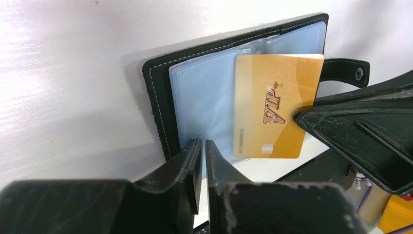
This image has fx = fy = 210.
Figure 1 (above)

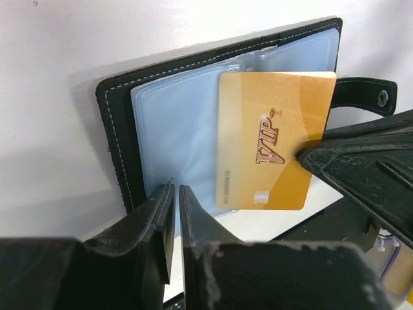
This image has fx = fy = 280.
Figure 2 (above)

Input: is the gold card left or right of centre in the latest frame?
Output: Right.
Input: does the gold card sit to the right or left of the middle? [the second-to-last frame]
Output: Right.
